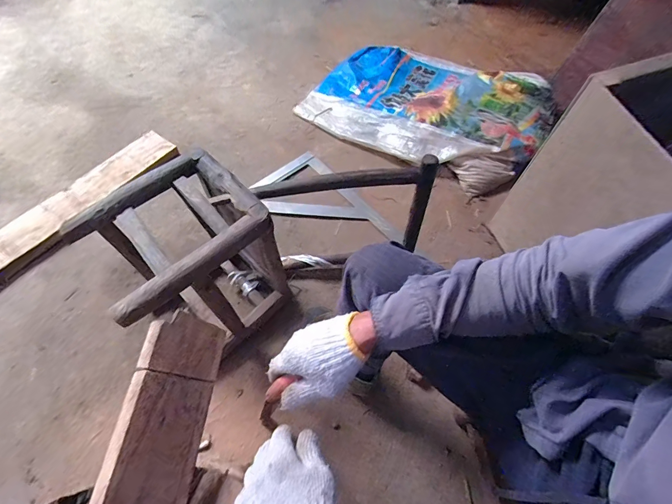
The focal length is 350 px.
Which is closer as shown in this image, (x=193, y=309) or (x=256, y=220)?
(x=256, y=220)

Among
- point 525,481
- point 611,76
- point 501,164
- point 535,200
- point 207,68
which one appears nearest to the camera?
point 525,481

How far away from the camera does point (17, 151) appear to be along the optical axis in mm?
1184

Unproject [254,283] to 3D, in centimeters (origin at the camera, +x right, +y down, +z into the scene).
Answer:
(-22.3, 8.4, 95.0)

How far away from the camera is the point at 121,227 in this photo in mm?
675

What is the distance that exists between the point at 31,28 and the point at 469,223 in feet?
6.704

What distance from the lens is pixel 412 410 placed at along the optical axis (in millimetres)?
837

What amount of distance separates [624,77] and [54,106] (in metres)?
1.719

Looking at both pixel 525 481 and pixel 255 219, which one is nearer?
pixel 525 481

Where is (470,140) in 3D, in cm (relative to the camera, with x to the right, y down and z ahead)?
(43.5, -36.1, 112.9)

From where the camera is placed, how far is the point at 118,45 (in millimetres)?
1460

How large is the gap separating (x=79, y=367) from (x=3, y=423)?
171 mm

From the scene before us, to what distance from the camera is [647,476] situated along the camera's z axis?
29.6 cm

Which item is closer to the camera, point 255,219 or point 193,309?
point 255,219

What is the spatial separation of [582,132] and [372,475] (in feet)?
2.812

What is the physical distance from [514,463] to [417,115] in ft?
3.443

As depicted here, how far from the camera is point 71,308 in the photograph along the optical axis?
2.998ft

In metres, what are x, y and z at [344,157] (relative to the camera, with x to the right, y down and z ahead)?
(0.029, -0.337, 1.253)

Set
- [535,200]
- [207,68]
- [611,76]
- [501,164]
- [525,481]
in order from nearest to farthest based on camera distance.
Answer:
[525,481] → [611,76] → [535,200] → [501,164] → [207,68]

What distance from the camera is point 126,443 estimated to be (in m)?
0.425

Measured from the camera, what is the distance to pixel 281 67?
1480 mm

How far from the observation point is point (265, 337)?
885mm

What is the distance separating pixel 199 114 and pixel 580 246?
135.5cm
